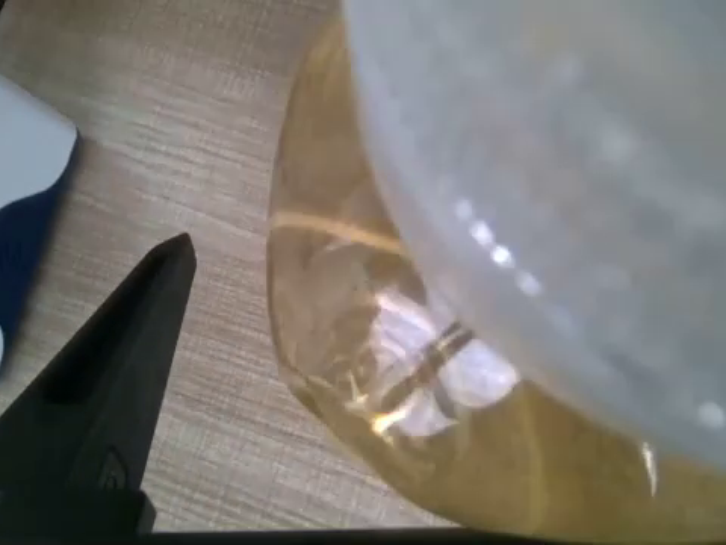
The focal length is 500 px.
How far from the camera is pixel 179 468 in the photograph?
0.174 metres

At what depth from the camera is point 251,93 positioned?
0.631 feet

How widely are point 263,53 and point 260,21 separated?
0.014m

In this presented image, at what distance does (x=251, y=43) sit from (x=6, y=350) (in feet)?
0.489

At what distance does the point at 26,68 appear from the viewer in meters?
0.194

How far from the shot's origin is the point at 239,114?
191 millimetres

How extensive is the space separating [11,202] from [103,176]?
44mm

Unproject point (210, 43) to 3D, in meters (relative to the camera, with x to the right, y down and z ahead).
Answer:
(-0.061, -0.092, 0.195)

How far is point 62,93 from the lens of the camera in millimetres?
192

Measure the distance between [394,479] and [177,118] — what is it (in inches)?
6.15

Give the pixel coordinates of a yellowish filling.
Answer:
(487,462)

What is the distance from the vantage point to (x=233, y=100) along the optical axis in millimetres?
192

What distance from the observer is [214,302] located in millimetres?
181

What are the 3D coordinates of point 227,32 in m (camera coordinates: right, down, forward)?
(-0.054, -0.096, 0.196)

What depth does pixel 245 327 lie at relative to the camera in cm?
18.0
